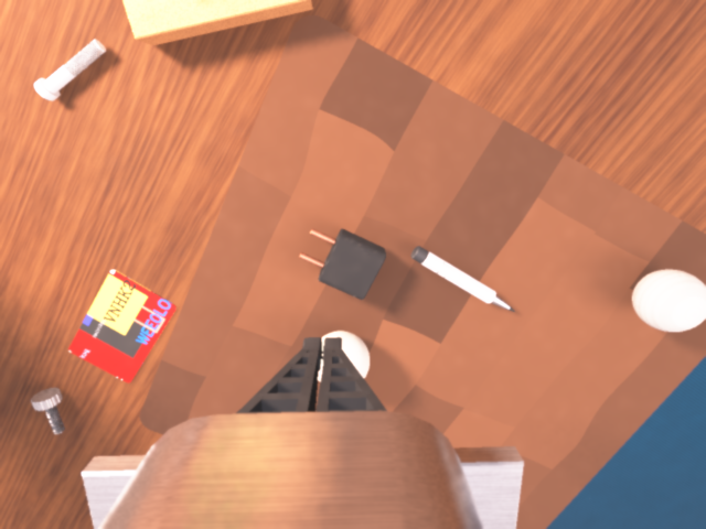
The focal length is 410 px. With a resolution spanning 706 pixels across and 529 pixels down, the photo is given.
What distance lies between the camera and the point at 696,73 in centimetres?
25.4

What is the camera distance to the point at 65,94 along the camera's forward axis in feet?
0.86

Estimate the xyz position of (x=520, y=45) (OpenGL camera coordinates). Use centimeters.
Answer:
(10.2, 13.4, -25.0)

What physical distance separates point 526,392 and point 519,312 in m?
0.07

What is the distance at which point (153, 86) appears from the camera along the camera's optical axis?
26.0cm

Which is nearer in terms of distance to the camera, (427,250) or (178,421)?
(427,250)

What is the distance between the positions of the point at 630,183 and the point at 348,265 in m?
0.20

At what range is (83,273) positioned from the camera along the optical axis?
0.30 metres

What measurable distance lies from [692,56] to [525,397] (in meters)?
0.26

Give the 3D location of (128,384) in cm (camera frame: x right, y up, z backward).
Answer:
(-18.5, -9.9, -33.7)

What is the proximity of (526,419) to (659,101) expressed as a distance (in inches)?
9.97

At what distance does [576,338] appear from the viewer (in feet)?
1.04

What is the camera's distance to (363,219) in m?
0.29

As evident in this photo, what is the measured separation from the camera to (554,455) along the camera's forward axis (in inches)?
14.07

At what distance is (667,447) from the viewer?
1255 millimetres

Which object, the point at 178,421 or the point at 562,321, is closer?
the point at 562,321

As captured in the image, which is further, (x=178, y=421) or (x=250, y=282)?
(x=178, y=421)
